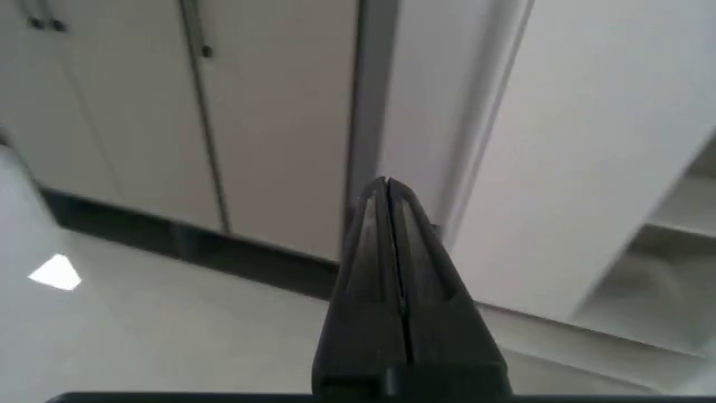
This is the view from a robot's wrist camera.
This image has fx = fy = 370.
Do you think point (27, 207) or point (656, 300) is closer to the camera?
point (656, 300)
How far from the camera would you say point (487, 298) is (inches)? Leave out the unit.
27.2
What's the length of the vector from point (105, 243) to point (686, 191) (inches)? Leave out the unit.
48.2
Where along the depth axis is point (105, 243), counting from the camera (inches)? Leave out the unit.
35.5
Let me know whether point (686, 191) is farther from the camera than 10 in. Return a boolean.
True
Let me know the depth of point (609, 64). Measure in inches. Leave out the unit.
15.9
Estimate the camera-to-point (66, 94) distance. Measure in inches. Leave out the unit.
24.6
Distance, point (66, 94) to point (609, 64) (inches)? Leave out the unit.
32.1
